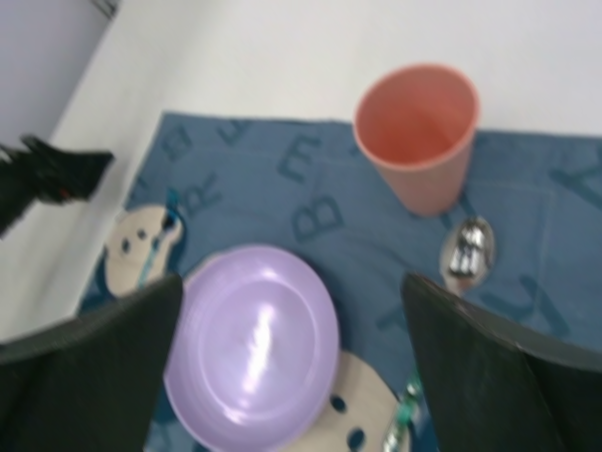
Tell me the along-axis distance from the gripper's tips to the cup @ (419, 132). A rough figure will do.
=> 20 centimetres
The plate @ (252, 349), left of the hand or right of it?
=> left
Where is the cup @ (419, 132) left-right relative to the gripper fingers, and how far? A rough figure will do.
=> right 11 centimetres
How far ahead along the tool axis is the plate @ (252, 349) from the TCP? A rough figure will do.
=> 7 centimetres
